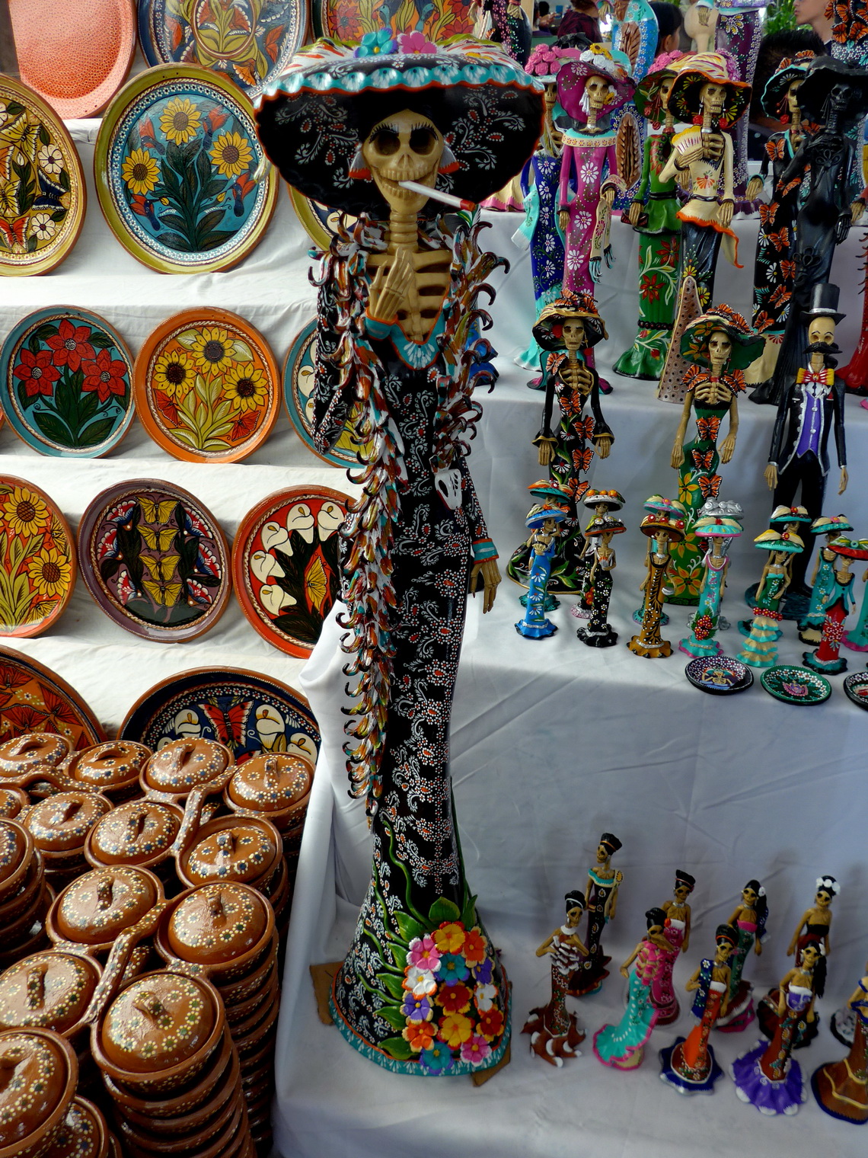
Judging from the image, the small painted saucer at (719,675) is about 7.3 centimeters long.
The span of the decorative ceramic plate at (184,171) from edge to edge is 24.4 centimeters.
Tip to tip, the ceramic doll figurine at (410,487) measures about 93.5 centimeters.
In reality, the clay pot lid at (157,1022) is 10.8 centimeters wide.
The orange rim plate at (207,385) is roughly 21.1 centimeters across.
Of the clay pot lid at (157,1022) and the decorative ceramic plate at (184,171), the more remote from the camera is the decorative ceramic plate.
